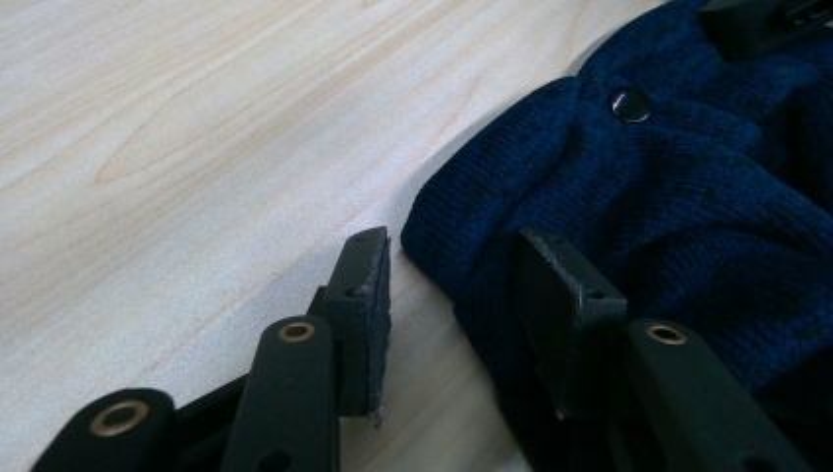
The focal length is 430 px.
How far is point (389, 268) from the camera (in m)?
0.12
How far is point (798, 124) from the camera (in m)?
0.11
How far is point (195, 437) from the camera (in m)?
0.06
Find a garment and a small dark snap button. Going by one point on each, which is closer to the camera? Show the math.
Garment: pixel (690, 225), depth ~ 9.2 cm
Small dark snap button: pixel (631, 103), depth ~ 11.6 cm
Compare the depths: 9.2 < 11.6
Closer to the camera: garment
